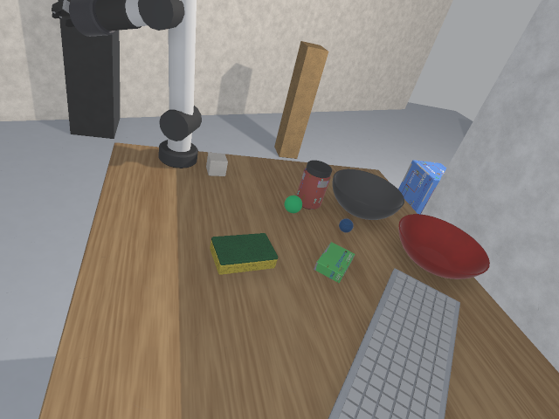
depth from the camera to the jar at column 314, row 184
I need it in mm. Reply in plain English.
The jar at column 314, row 184 has a depth from the camera of 780 mm.
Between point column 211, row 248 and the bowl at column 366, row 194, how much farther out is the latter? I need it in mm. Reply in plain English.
The bowl at column 366, row 194 is farther from the camera than point column 211, row 248 by 298 mm.
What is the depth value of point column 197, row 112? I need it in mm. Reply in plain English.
From where the picture was taken, point column 197, row 112 is about 823 mm away.
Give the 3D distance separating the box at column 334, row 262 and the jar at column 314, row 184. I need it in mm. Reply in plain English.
The Euclidean distance from the box at column 334, row 262 to the jar at column 314, row 184 measures 197 mm.
